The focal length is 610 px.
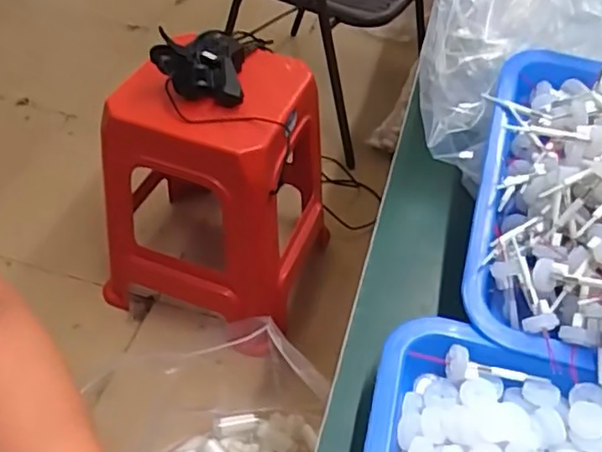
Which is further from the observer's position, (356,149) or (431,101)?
(356,149)

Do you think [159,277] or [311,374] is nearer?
[311,374]

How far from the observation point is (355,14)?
1475 millimetres

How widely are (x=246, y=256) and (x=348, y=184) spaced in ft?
1.875

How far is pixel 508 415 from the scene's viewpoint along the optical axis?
1.122 ft

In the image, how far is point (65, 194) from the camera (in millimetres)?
1726

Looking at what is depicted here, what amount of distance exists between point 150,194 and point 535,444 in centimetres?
126.3

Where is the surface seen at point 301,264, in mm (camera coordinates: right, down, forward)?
(0, 92, 1454)

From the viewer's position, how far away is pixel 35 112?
1734mm

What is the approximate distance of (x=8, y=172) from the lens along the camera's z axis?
1.801 metres

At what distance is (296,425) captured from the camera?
699 mm

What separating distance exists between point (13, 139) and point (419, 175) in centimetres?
158.4

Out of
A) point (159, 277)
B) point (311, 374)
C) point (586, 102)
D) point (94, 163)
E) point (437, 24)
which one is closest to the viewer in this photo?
point (586, 102)

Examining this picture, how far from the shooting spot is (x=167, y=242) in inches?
59.88

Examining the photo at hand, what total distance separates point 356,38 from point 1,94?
3.577 ft

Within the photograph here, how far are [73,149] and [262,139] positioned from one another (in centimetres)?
95.3

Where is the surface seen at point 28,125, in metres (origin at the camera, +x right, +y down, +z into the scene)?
(-0.786, -0.289, 1.746)

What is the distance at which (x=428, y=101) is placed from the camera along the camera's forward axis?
0.495 m

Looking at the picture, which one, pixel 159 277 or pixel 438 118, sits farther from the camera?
pixel 159 277

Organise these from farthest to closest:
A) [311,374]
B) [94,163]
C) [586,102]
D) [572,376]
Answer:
[94,163] → [311,374] → [586,102] → [572,376]

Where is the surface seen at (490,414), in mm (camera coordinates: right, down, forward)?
(107, 106, 343)

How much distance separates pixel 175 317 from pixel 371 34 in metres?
1.390

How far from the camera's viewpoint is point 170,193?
1.461m
